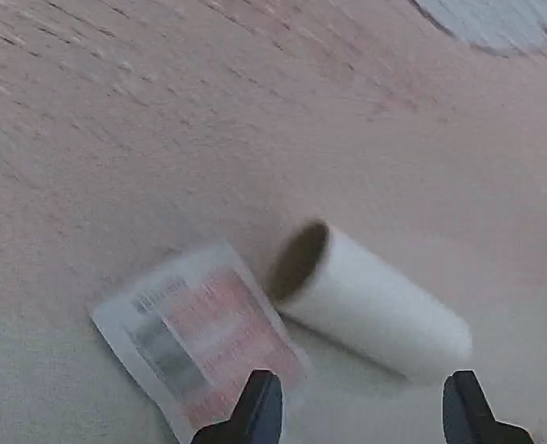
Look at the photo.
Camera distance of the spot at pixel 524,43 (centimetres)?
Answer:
23.0 centimetres.
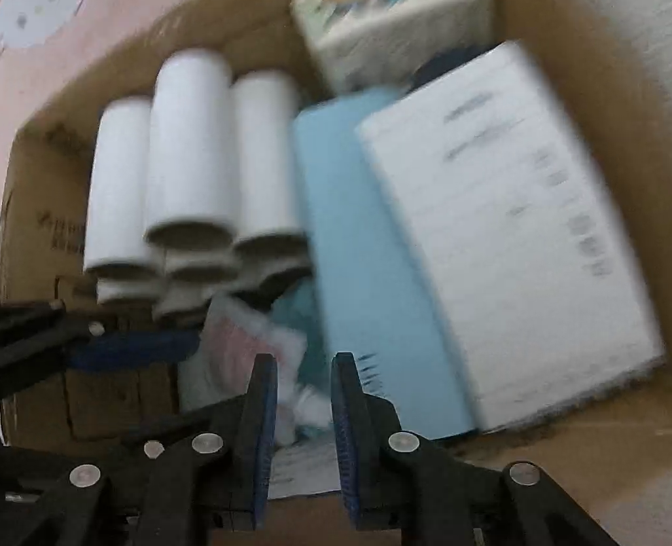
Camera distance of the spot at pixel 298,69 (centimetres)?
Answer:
21.4 centimetres.
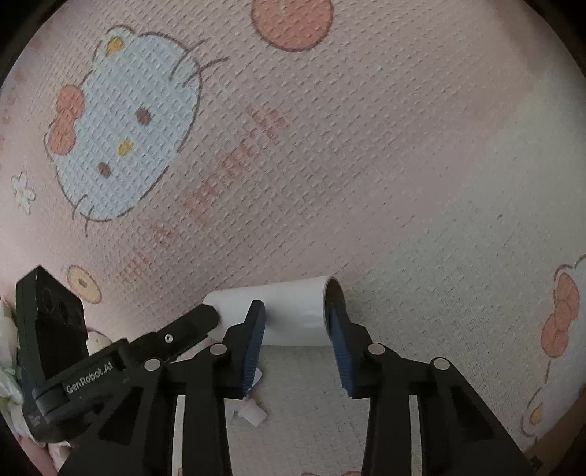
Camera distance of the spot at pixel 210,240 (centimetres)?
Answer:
18.0 centimetres.
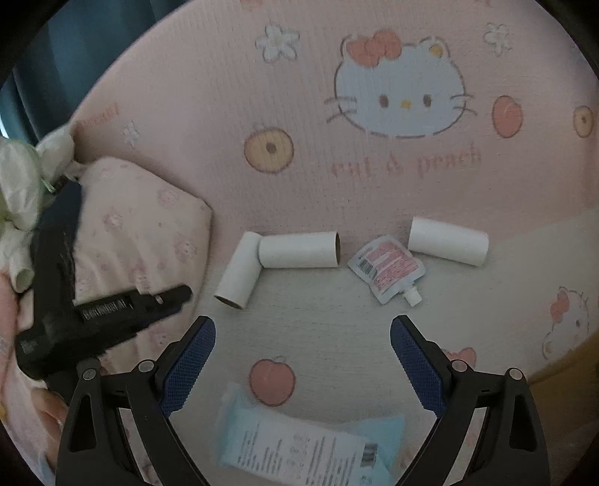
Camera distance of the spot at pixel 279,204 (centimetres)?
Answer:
29.7 centimetres.
